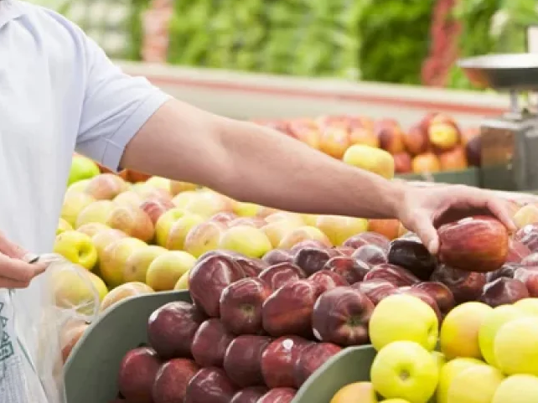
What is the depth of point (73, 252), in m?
3.008
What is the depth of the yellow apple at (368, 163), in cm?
373.4
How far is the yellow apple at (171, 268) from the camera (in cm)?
280.1
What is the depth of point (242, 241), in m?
2.848
